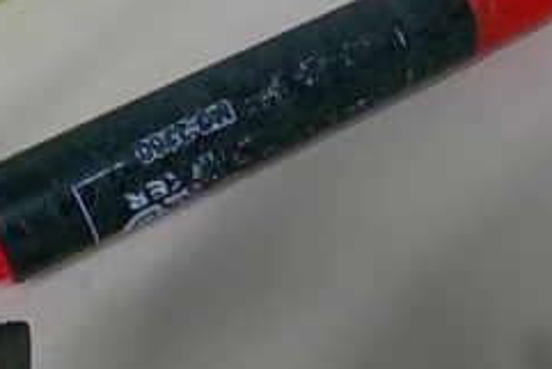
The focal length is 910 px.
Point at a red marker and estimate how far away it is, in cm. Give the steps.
Location: (269, 101)
Edges: (252, 47), (300, 148)
Span in the image = √((300 − 252)² + (148 − 47)²) = 112 px
True span ≈ 1.8 cm
Depth = focal length × true span ÷ span in the image = 910 × 1.8 ÷ 112 = 14.6 cm
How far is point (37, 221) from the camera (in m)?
0.126
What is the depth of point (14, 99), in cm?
14.9
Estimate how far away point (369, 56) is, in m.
0.144
